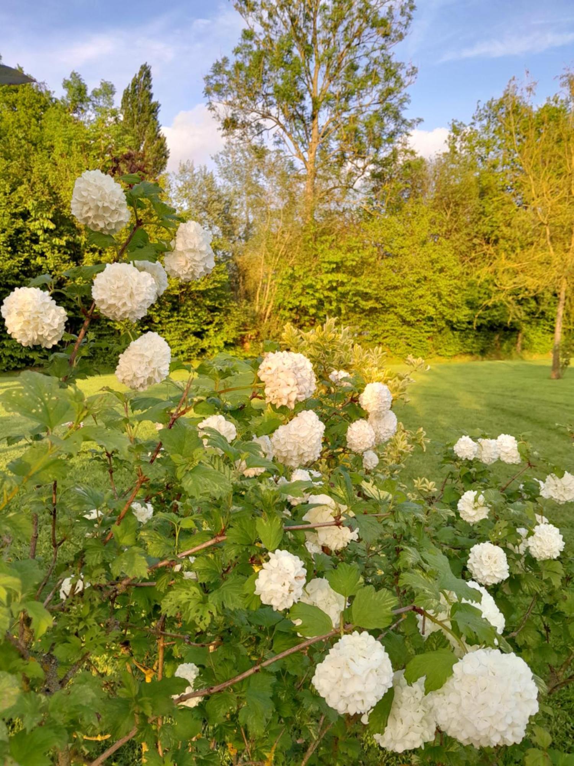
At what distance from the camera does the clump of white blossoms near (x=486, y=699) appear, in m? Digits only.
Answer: 0.420
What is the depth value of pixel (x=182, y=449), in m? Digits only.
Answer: 0.463
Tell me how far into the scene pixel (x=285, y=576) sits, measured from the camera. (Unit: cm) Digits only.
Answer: 44.2
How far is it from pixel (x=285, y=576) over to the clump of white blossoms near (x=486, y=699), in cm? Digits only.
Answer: 17.4
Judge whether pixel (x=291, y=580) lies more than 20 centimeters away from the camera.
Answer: yes
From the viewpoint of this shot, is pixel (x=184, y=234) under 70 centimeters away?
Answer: yes
